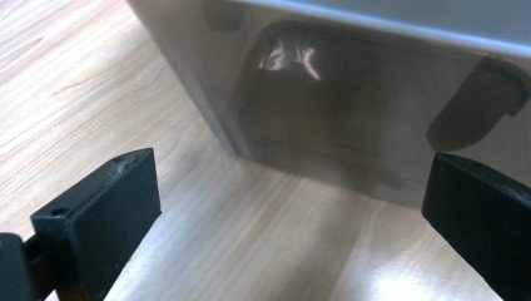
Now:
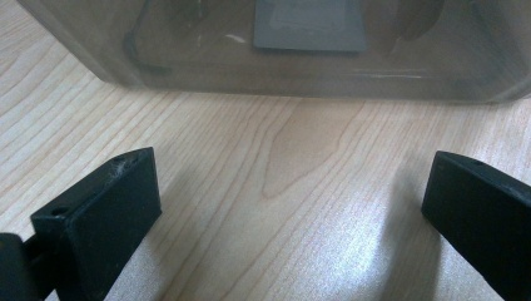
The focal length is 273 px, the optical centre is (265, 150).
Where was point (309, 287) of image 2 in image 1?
out of view
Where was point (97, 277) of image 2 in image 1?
on the gripper
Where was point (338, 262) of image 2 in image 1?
out of view
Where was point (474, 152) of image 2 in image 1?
out of view
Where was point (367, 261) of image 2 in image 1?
out of view
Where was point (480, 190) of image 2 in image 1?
on the gripper
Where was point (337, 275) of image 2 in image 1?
out of view
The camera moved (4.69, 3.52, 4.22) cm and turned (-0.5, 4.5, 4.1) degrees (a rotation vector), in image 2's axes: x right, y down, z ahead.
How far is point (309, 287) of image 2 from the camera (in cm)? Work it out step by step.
Match in image 1: out of view, so can't triangulate
Depth by eye ≈ 8.5 cm
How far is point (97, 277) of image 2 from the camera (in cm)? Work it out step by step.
Match in image 1: it moves with the camera, so can't triangulate
Depth by eye ≈ 6.0 cm
